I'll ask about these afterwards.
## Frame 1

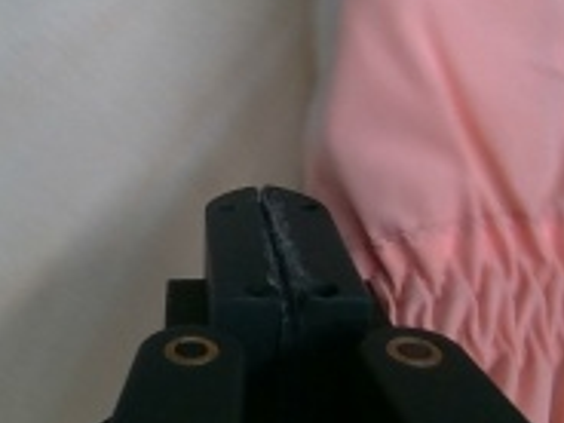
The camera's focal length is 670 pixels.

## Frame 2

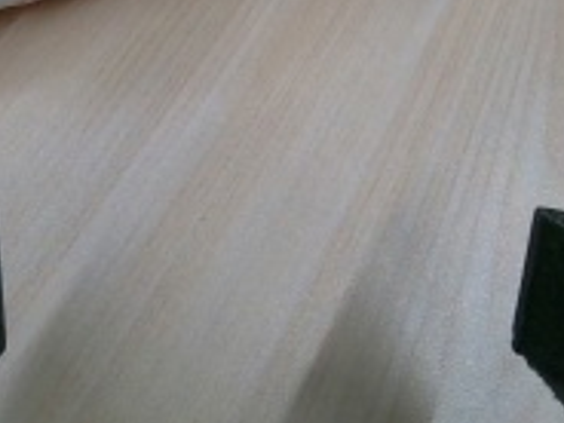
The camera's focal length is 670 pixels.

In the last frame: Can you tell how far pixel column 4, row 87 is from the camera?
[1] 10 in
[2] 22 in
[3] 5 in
[3]
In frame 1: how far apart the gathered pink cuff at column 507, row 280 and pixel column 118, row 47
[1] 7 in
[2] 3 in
[2]
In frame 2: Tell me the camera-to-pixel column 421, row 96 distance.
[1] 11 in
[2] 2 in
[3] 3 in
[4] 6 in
[4]
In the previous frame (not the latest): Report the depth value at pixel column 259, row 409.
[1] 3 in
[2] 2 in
[1]
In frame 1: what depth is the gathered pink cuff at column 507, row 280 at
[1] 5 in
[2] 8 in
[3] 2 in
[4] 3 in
[1]
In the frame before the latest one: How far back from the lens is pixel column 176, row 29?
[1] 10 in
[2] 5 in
[2]
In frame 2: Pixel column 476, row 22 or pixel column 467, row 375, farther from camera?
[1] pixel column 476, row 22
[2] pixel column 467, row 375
[1]
